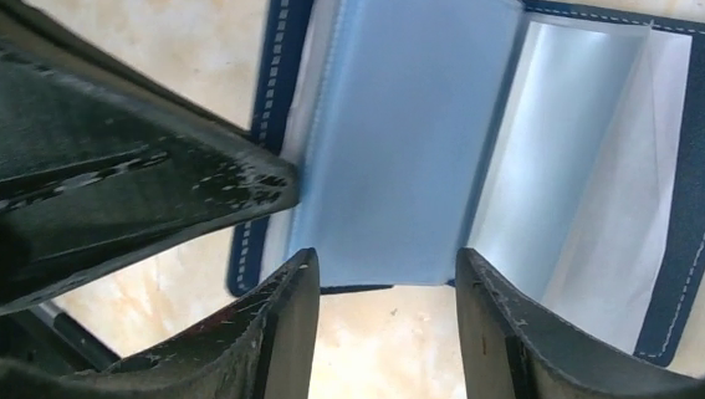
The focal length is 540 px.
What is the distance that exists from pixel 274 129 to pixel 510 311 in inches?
3.15

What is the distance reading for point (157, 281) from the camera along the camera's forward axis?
283 millimetres

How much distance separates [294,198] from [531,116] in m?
0.072

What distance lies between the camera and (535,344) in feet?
0.264

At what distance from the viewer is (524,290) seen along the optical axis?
162 millimetres

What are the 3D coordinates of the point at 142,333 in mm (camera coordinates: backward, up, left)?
(-294, -70, 109)

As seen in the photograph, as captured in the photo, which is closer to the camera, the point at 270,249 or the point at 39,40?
the point at 39,40

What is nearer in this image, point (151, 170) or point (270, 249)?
point (151, 170)

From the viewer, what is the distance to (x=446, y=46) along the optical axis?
144 mm

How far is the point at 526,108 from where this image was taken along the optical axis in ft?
0.499

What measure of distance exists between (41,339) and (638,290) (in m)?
0.317

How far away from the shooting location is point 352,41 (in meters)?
0.136

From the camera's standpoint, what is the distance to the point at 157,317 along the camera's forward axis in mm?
286

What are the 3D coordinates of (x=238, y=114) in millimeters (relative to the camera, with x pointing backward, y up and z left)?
(-242, 38, 50)

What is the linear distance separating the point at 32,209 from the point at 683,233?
17.3cm

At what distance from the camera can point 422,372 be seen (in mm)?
211

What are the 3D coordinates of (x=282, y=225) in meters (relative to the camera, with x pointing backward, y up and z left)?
(-0.155, -0.007, 0.019)

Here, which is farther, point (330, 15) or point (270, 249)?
point (270, 249)

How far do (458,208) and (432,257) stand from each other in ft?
0.058

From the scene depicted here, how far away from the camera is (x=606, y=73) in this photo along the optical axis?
14.2cm

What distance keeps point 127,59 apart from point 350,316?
16.8 centimetres
